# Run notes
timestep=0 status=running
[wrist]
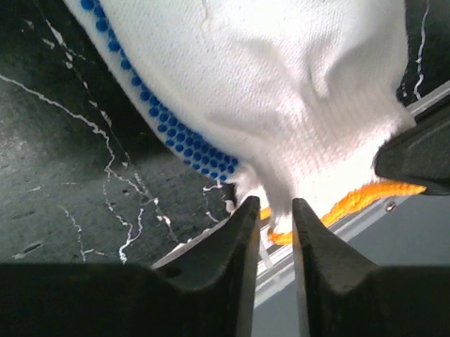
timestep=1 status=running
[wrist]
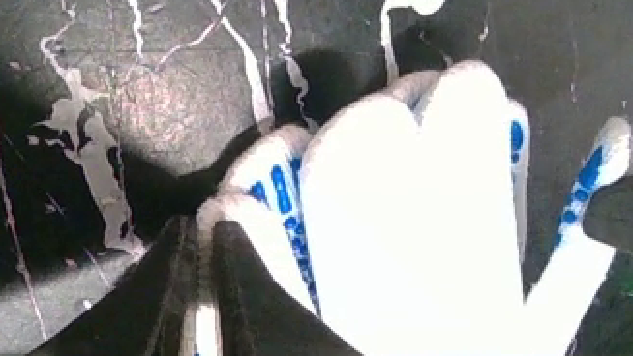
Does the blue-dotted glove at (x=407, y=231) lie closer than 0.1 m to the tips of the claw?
yes

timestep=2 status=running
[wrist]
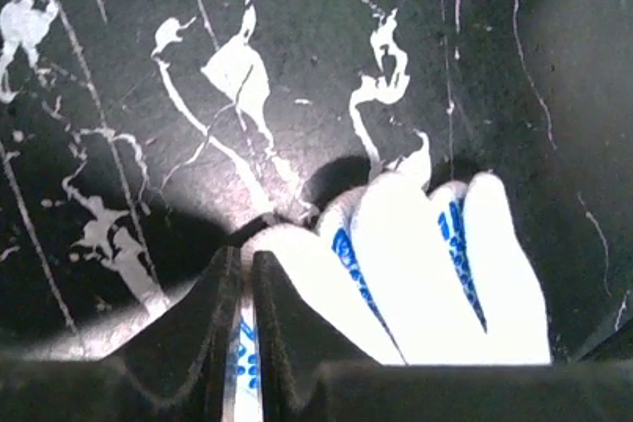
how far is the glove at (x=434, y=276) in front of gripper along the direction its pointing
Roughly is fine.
That'd be 0.01 m.

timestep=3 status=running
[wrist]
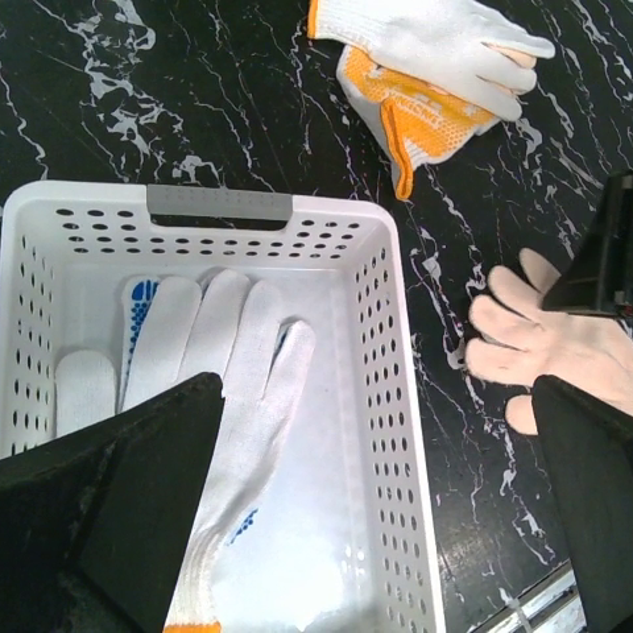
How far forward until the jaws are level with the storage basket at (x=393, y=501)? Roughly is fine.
0.04 m forward.

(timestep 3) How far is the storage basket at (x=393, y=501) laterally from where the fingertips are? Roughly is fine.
0.01 m to the right, more or less.

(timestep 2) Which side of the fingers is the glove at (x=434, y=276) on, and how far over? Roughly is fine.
My estimate is 0.05 m to the right.

